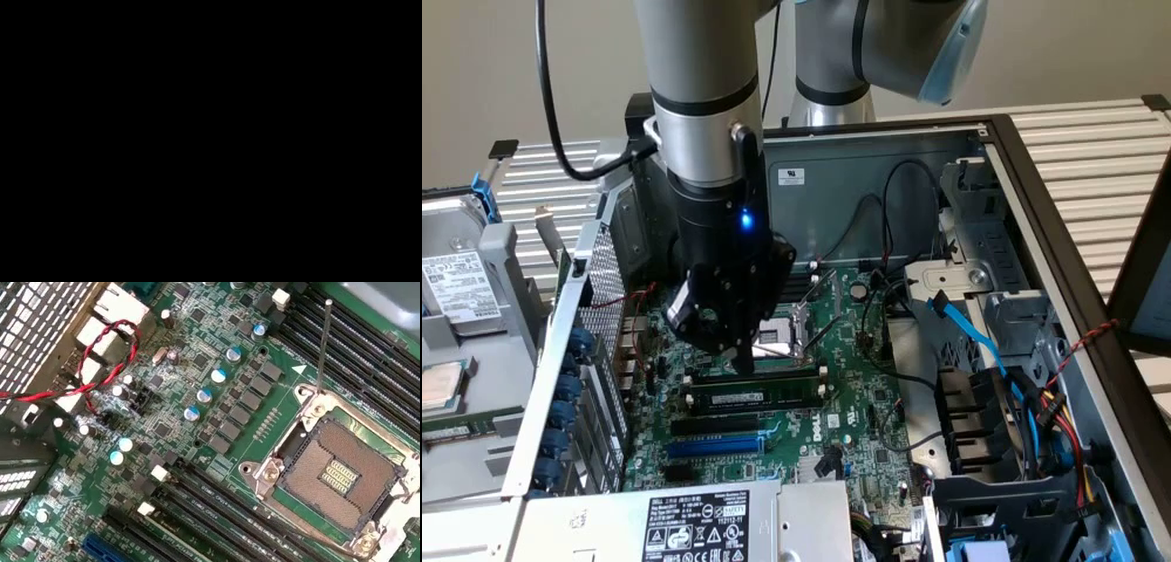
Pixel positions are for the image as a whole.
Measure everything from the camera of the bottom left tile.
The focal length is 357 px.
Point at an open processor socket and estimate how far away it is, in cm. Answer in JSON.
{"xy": [346, 470], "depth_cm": 21.2}
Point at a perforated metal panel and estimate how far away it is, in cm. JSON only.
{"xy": [1, 306], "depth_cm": 12.9}
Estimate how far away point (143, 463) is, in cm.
21.2
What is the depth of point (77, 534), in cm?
21.3
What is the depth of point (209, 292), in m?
0.209
